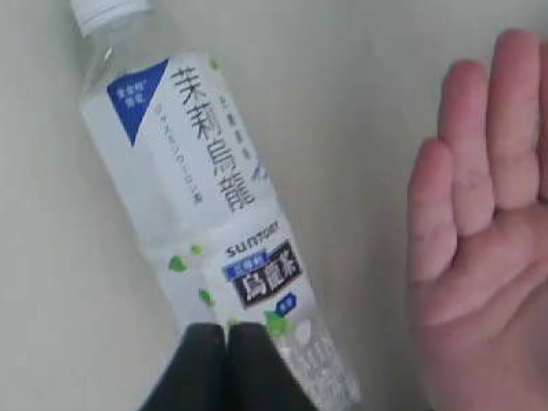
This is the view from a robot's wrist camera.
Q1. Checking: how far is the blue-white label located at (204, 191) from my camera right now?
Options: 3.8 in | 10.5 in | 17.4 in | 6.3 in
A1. 10.5 in

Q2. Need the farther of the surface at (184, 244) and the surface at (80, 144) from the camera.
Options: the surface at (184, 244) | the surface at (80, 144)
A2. the surface at (80, 144)

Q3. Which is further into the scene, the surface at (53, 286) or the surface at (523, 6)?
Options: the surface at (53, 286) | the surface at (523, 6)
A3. the surface at (523, 6)

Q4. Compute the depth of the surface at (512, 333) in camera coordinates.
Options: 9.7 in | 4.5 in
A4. 9.7 in

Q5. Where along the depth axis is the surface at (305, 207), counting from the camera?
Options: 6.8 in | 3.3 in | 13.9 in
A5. 13.9 in

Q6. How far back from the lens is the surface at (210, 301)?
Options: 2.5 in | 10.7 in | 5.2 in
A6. 10.7 in

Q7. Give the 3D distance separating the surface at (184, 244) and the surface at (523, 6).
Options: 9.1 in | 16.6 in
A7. 9.1 in

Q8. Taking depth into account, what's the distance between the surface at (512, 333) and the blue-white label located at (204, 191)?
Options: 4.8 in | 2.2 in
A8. 4.8 in

